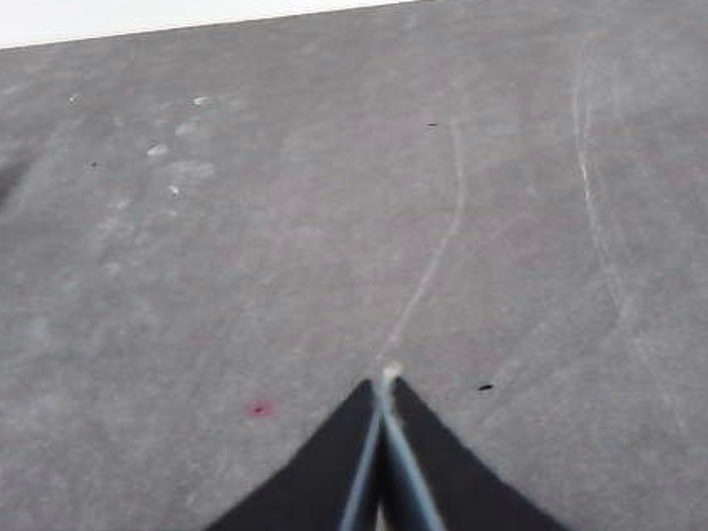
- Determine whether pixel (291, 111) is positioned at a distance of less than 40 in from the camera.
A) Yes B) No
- A) Yes
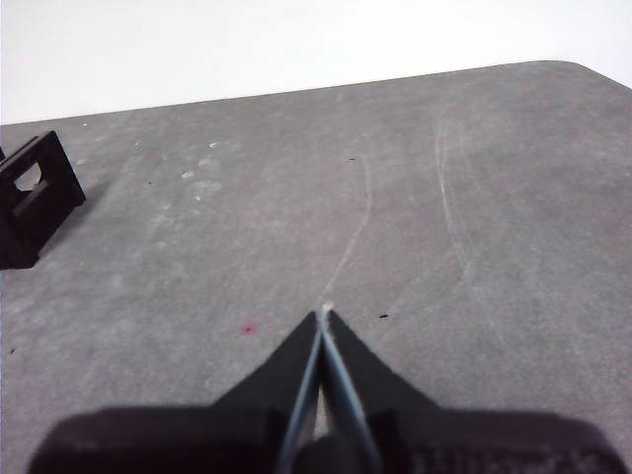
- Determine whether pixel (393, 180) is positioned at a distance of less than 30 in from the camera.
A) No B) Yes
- B) Yes
